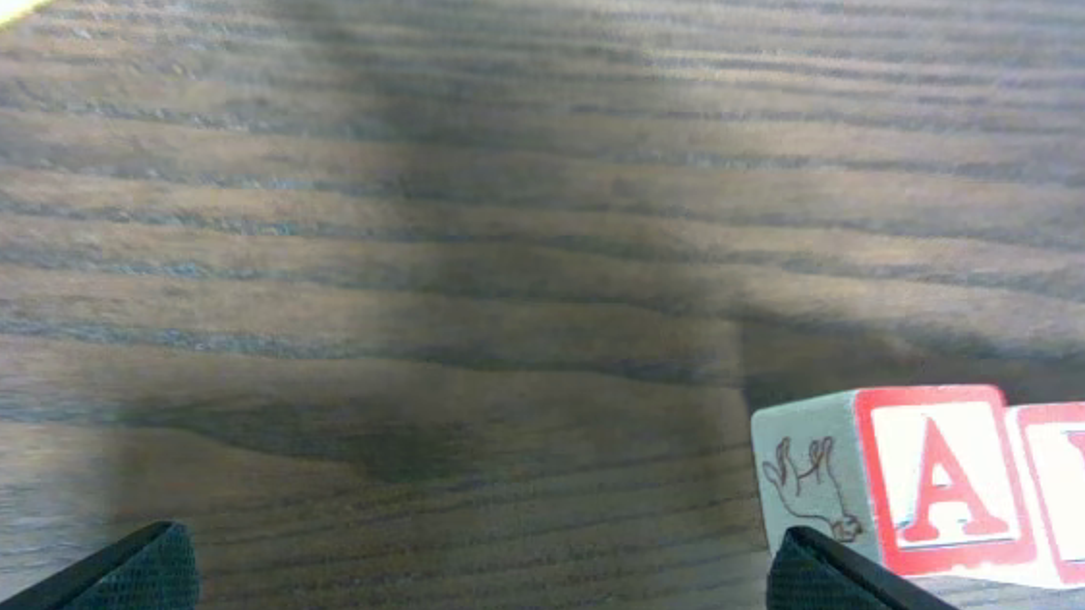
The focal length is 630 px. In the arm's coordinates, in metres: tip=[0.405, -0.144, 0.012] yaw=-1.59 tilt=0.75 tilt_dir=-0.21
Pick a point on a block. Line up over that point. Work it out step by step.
Block: pixel (887, 470)
Spot straight below the gripper: (451, 550)
Offset right in the picture ≈ 0.067 m
Offset up in the picture ≈ 0.014 m
Picture right, in the arm's axes = (cos(yaw), sin(yaw)) = (cos(-1.59), sin(-1.59)) = (-0.019, -1.000)
Picture up, in the arm's axes = (-sin(yaw), cos(yaw)) = (1.000, -0.019)
Move = offset right * picture right + offset up * picture up = 0.067 * (-0.019, -1.000) + 0.014 * (1.000, -0.019) = (0.013, -0.067) m
Target = tip + move = (0.405, -0.144) + (0.013, -0.067) = (0.418, -0.211) m
Distance to move = sqrt(0.013^2 + (-0.067)^2) = 0.068 m
Lined up before the move (within 0.02 m)? 0.068 >= 0.02, so no
